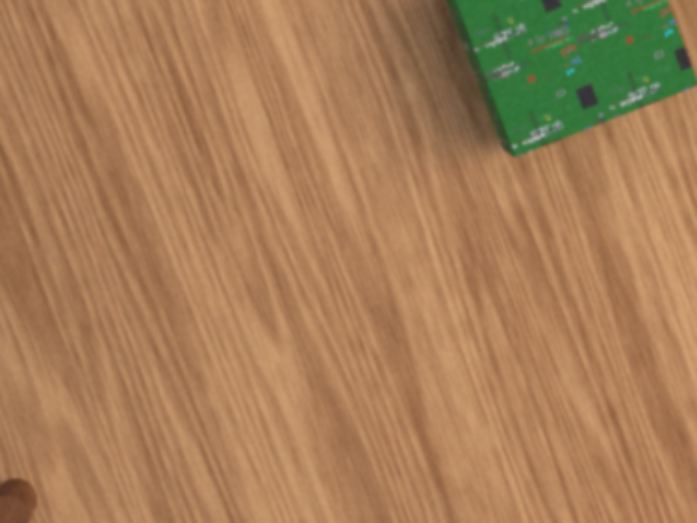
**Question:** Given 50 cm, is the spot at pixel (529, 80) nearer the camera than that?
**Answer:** nope

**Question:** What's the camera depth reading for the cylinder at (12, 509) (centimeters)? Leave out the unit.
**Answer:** 107.1

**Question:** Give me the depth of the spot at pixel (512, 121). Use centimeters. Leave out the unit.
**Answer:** 104.0

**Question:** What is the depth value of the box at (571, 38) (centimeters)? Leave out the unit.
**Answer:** 103.5

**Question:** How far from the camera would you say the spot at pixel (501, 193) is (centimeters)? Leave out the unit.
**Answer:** 109.7

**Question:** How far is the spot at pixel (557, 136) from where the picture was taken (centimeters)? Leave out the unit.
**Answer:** 104.2

